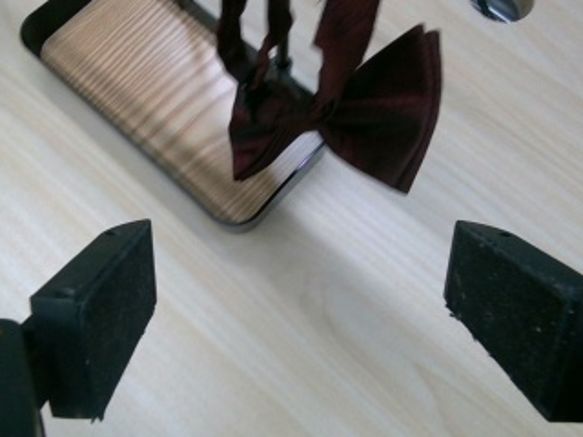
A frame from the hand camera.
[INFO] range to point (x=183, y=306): 236 millimeters
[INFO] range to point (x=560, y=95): 288 millimeters
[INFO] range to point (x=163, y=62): 264 millimeters
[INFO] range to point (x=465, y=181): 268 millimeters
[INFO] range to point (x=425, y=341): 241 millimeters
